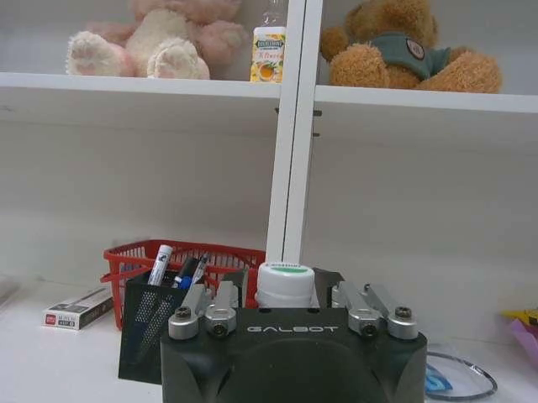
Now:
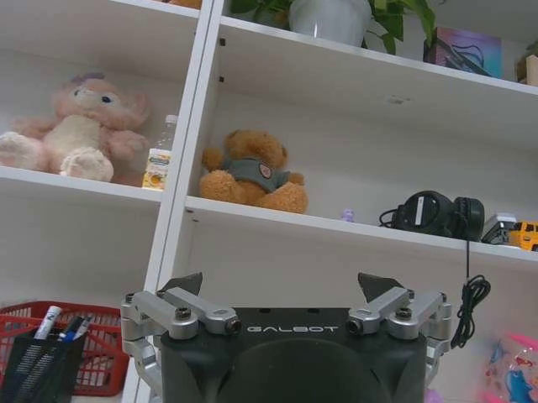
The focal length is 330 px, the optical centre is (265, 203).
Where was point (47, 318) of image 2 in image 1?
[159, 259]
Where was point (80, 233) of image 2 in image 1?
[182, 163]
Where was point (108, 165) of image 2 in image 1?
[202, 64]
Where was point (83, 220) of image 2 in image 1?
[183, 147]
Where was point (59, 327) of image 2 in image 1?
[173, 270]
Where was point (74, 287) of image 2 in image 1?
[184, 224]
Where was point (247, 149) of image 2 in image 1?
[384, 21]
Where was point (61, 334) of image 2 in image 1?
[177, 278]
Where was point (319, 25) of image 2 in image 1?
out of view
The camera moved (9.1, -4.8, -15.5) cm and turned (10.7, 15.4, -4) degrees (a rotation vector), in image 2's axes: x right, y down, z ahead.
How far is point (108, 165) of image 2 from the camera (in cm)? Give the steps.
Match in image 1: (202, 64)
Lens distortion: small
Without the rotation = (202, 64) rotated by (-10.7, -15.4, 4) degrees = (118, 116)
Parallax in y = 116 - 165 = -49 px
Pixels from centre = 116 - 203 = -87 px
Depth = (focal length * move down - pixels from centre * move ahead) / parallax = (330 * (-4.8) - (-87) * (-15.5)) / (-49) = (-1584 - 1348.5) / (-49) = -2932.5 / (-49) = 59.8 cm
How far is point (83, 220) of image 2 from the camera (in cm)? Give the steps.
Match in image 1: (183, 147)
Lens distortion: small
Without the rotation = (183, 147) rotated by (-10.7, -15.4, 4) degrees = (84, 197)
Parallax in y = 197 - 220 = -23 px
Pixels from centre = 197 - 203 = -6 px
Depth = (focal length * move down - pixels from centre * move ahead) / parallax = (330 * (-4.8) - (-6) * (-15.5)) / (-23) = (-1584 - 93) / (-23) = -1677 / (-23) = 72.9 cm
